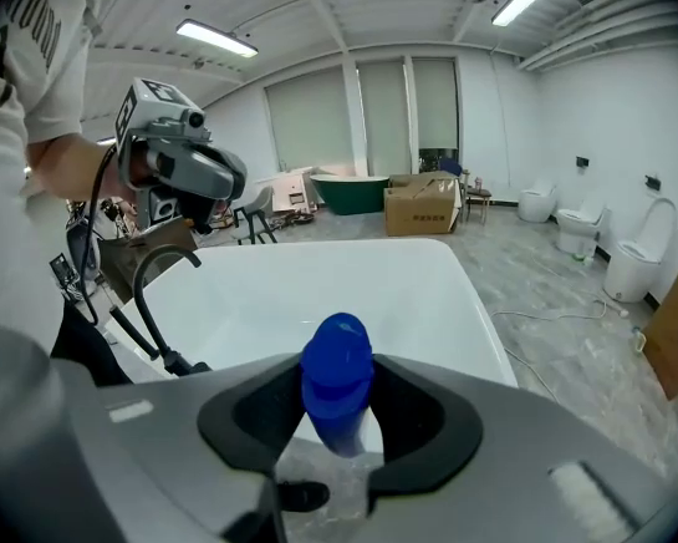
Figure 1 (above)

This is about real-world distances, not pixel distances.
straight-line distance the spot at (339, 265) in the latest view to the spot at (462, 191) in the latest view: 7.3 feet.
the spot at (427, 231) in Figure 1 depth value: 6.6 feet.
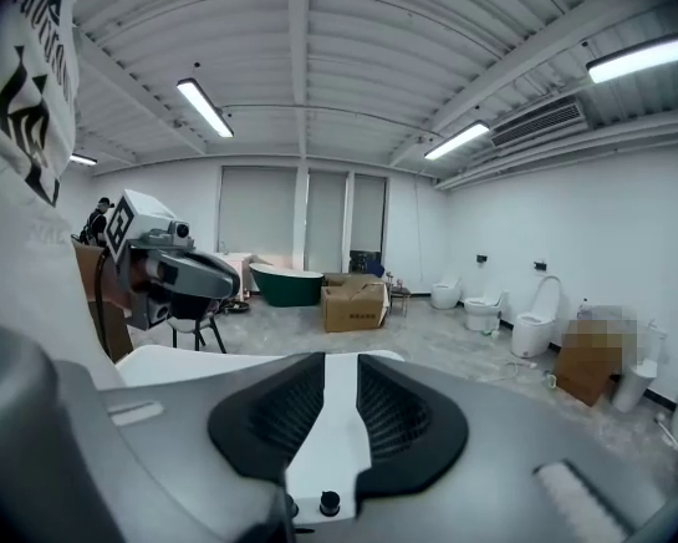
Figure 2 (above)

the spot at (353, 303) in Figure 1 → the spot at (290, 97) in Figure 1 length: 12.9 feet.
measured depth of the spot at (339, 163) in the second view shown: 11.2 feet.
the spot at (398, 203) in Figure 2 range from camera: 12.1 feet.
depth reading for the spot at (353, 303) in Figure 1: 3.0 feet.
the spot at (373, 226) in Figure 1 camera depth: 8.1 feet.
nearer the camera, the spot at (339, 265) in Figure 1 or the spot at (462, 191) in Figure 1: The spot at (339, 265) in Figure 1.
